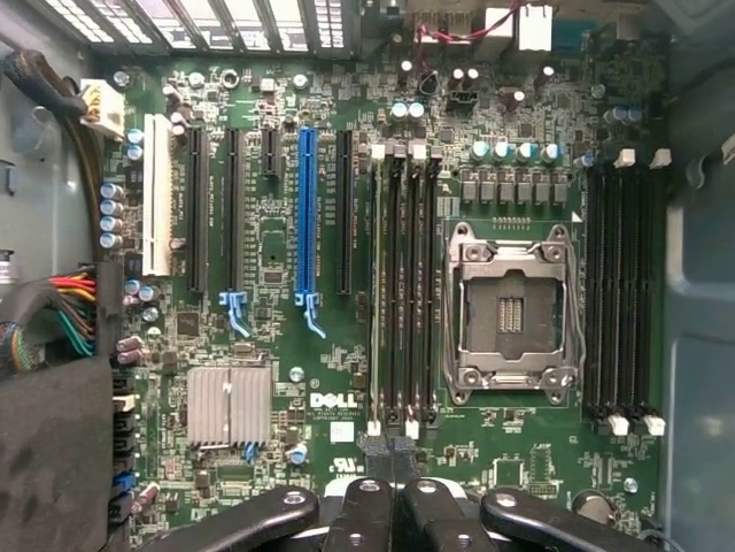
**Question:** Let me know whether the heatsink located at x=227, y=396 exceeds 3 cm in width. Answer yes or no.
**Answer:** yes

**Question:** Could you estimate how far the CPU socket located at x=507, y=301 is from the camera? [cm]
**Answer:** 25.8 cm

**Question:** how far away is the motherboard located at x=365, y=255 from the camera in this shot
[cm]
**Answer:** 25.7 cm

